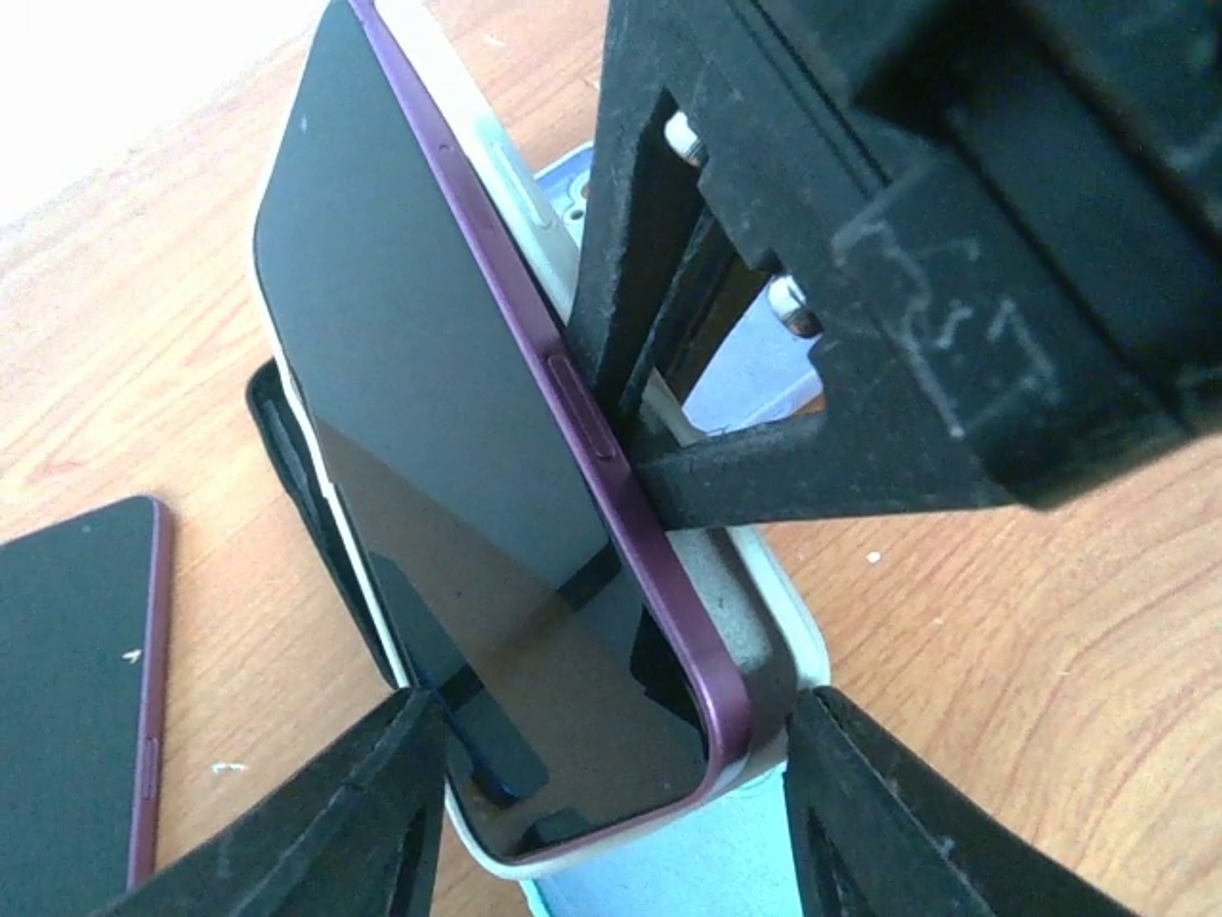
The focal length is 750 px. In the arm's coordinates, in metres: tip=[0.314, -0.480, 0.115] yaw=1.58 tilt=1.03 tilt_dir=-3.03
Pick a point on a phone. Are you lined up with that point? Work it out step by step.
Phone: at (527, 591)
Spot straight below the gripper: (622, 743)
Error right in the image ≈ -0.015 m
Error up in the image ≈ 0.023 m
Image right, in the arm's axes = (cos(yaw), sin(yaw)) = (cos(1.58), sin(1.58)) = (-0.009, 1.000)
Image up, in the arm's axes = (-sin(yaw), cos(yaw)) = (-1.000, -0.009)
Move = error right × image right + error up × image up = -0.015 × (-0.009, 1.000) + 0.023 × (-1.000, -0.009) = (-0.023, -0.015) m
New position = tip + move = (0.314, -0.480) + (-0.023, -0.015) = (0.291, -0.495) m
Length of the move = √((-0.023)² + (-0.015)²) = 0.027 m
Lined up (within 0.02 m)? 0.027 ≥ 0.02, so no
